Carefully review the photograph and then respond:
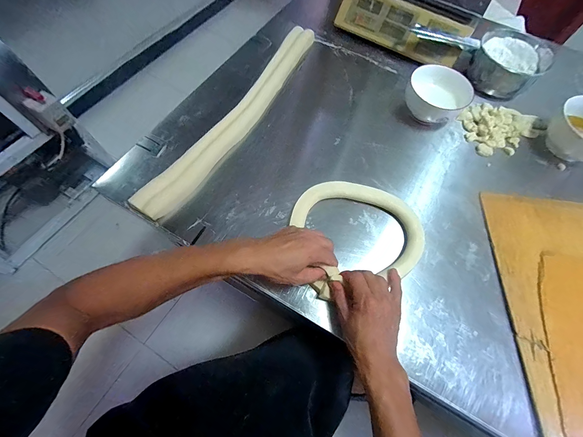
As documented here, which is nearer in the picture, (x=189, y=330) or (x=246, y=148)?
(x=246, y=148)

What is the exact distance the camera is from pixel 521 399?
0.394 meters

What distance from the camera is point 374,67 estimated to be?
2.273ft

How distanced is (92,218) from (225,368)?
126.6 centimetres

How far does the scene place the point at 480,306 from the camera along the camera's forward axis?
1.473 feet

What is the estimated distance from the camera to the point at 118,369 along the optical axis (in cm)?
106.2

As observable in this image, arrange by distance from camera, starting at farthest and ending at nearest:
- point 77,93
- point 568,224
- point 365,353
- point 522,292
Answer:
point 77,93 → point 568,224 → point 522,292 → point 365,353

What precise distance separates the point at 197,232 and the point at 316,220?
22.1 centimetres

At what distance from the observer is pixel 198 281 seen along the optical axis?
1.167 ft

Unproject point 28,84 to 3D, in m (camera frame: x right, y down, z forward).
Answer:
(-0.975, -0.498, 0.960)

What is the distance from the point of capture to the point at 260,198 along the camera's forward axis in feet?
1.658

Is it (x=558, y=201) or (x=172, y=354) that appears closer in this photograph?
(x=558, y=201)

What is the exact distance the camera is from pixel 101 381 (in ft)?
3.368

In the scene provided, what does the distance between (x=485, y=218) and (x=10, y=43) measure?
6.845 feet

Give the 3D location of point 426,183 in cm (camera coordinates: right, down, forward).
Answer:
(28.8, -7.5, 55.3)

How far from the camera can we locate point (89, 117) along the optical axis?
5.962 feet

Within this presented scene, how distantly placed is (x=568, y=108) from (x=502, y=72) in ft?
0.521

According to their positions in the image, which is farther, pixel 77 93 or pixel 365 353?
pixel 77 93

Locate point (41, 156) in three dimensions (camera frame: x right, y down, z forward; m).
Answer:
(-1.115, -0.277, 1.153)

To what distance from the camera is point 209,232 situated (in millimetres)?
470

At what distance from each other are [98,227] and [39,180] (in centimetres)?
33.0

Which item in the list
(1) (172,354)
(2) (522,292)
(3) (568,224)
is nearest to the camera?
(2) (522,292)

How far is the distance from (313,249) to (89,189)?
5.137 ft
